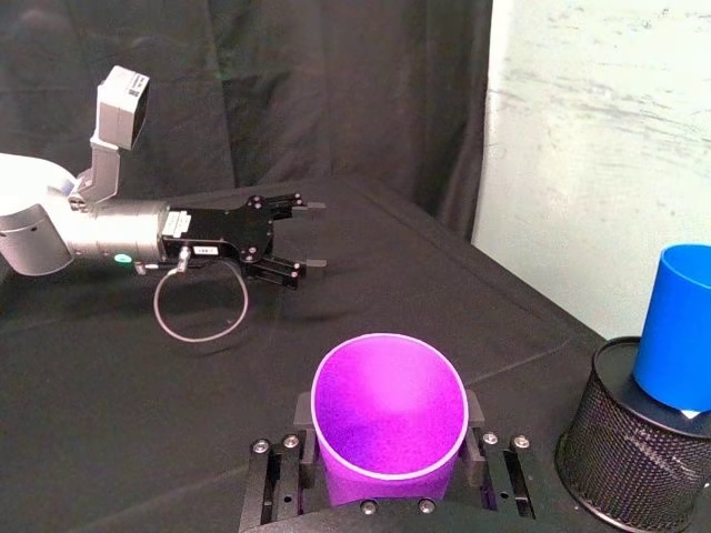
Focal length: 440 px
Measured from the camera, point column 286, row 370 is sixteen inches away.
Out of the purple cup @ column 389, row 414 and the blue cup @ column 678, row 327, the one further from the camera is the blue cup.
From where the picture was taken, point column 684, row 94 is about twenty-two inches away.
